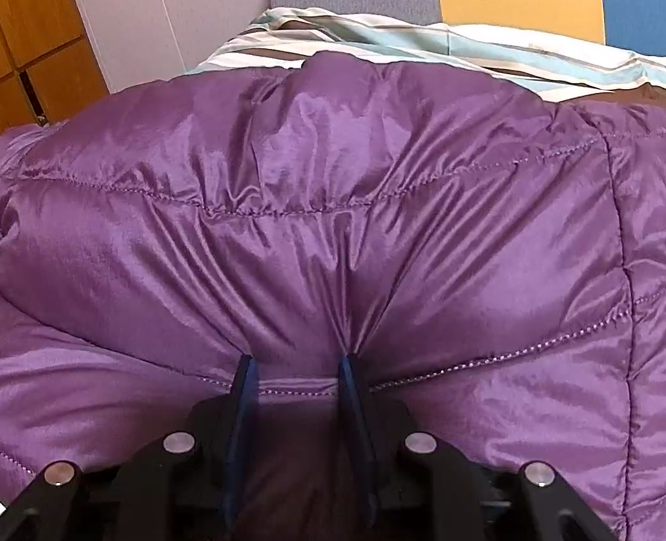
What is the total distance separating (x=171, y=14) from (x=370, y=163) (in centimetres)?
146.6

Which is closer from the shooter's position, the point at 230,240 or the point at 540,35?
the point at 230,240

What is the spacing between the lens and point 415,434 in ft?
0.24

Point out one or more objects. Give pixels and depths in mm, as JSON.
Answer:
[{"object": "striped bed sheet", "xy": [491, 35], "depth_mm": 652}, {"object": "purple quilted jacket", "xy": [362, 228], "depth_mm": 115}]

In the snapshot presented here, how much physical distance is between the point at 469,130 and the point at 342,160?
0.05 metres

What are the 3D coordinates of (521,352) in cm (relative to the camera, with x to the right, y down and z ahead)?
(5.5, 2.3, 10.4)

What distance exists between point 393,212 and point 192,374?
0.08 meters

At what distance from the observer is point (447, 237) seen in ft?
0.36

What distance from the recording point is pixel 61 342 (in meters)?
0.12

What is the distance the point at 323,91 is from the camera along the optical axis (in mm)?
129

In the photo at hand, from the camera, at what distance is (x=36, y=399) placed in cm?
10.0

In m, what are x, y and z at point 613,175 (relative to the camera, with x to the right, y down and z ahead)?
(0.101, -0.034, 0.113)

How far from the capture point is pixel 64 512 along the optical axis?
0.147ft

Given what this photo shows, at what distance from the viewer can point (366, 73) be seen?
138 mm

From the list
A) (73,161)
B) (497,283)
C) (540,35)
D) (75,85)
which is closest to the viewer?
(497,283)

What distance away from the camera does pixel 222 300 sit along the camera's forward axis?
0.12 metres

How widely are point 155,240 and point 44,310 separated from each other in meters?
0.06

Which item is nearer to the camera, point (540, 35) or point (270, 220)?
point (270, 220)
